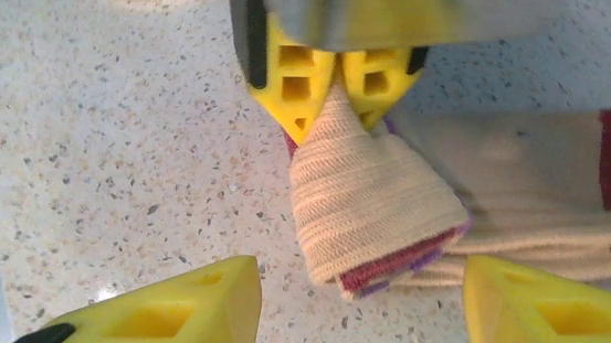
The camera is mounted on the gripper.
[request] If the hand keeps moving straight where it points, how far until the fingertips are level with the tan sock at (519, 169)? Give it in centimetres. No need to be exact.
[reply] The axial distance from the jaws to the tan sock at (519, 169) is 9 centimetres.
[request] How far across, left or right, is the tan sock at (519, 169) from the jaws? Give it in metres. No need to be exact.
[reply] To line the gripper up with the tan sock at (519, 169), it needs to move 0.07 metres right.
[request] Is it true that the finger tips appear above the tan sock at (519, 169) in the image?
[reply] No.
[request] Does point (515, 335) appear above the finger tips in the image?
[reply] No.
